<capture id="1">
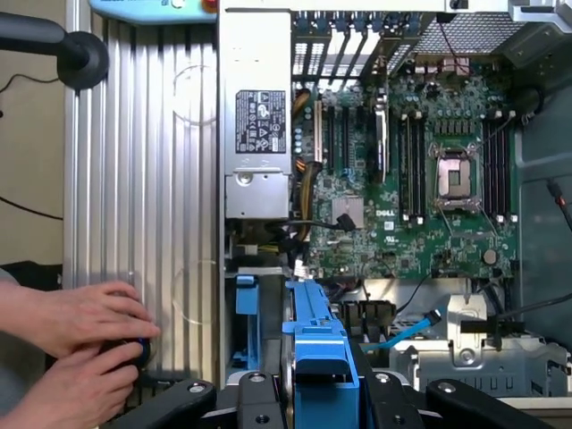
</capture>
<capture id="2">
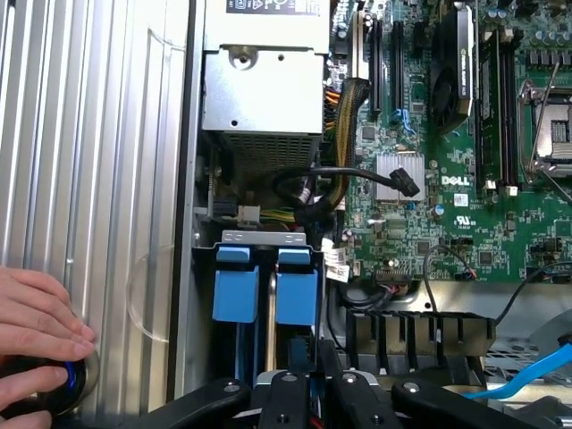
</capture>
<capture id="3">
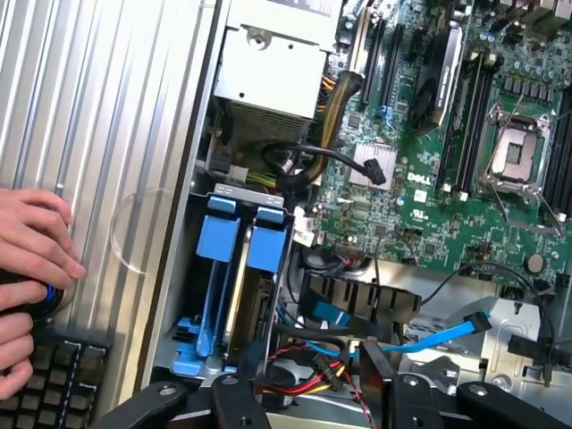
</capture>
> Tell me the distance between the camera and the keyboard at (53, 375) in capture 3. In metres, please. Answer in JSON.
{"estimate_m": 0.334}
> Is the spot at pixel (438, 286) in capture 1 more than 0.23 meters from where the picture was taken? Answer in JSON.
{"estimate": true}
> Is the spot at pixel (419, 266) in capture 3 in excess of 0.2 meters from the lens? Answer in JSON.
{"estimate": true}
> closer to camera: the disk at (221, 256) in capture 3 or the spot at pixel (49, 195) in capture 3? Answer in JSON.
{"estimate": "disk at (221, 256) in capture 3"}
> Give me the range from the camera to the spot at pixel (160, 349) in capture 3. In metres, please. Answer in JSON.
{"estimate_m": 0.243}
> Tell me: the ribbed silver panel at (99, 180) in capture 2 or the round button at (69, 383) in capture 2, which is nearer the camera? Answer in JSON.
{"estimate": "round button"}
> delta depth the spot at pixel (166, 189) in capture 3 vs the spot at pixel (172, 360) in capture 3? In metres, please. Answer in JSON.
{"estimate_m": 0.149}
